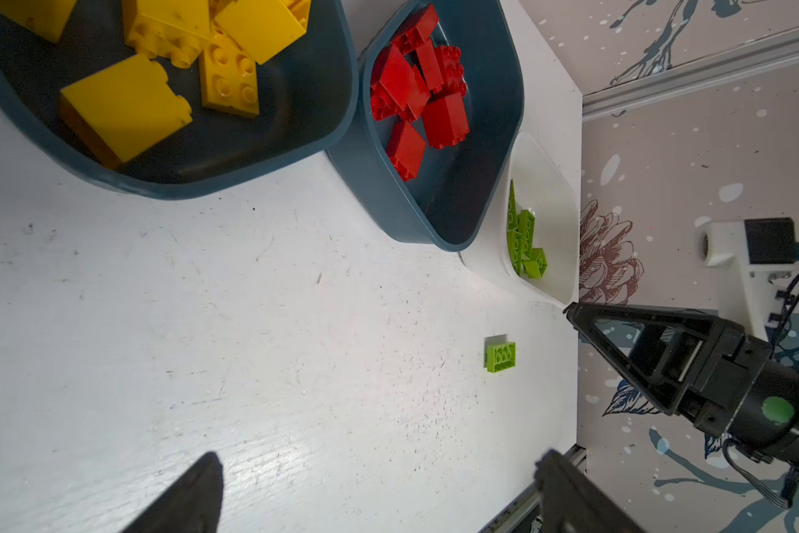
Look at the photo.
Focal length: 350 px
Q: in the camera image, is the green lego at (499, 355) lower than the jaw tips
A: No.
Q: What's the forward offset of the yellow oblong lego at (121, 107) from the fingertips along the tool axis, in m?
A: 0.106
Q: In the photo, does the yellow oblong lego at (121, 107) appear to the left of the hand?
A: Yes.
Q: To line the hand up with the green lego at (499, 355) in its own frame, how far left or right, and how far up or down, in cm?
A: 16.2 right, then 21.1 down
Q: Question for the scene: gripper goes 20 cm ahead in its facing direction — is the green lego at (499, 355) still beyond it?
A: Yes.
